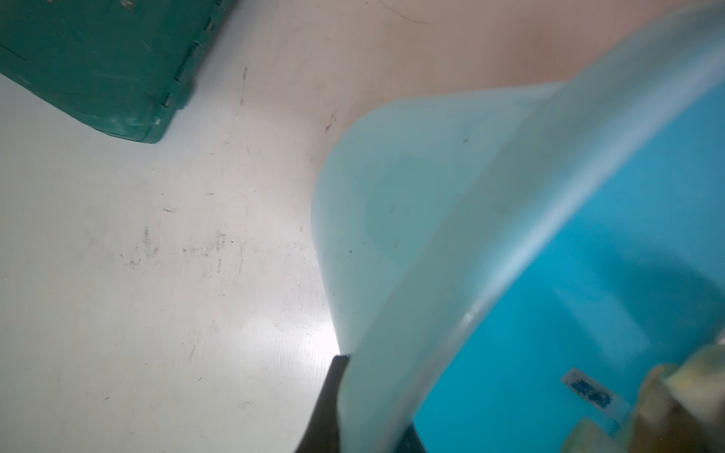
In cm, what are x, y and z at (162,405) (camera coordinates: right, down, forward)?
(-21.4, 18.2, 27.2)

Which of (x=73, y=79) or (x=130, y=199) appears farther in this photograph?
(x=130, y=199)

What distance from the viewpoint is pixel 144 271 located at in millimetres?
260

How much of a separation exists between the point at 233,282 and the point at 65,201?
0.17 m

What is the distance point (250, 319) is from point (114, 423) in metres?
0.17

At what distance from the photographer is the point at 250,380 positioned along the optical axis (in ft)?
0.93

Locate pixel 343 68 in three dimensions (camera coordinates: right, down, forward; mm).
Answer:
(-18, -159, 273)

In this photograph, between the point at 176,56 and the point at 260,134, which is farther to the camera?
the point at 260,134

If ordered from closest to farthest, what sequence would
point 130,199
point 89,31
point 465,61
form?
point 89,31 < point 130,199 < point 465,61

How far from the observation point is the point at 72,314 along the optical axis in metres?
0.25

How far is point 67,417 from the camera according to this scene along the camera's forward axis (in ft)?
0.85

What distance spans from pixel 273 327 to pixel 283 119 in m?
0.21

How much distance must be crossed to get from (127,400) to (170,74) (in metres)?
0.31

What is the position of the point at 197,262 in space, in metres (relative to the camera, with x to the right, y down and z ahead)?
(-0.172, 0.037, 0.267)

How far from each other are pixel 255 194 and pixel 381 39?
0.685 ft

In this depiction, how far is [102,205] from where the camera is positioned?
0.25 metres

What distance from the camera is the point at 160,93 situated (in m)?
0.22

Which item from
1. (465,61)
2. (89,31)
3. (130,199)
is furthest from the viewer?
(465,61)

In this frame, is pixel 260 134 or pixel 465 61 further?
pixel 465 61

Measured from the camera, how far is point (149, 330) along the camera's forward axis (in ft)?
0.87

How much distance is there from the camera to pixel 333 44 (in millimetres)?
270

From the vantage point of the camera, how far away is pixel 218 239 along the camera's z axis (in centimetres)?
26.8

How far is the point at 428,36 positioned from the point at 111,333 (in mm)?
451
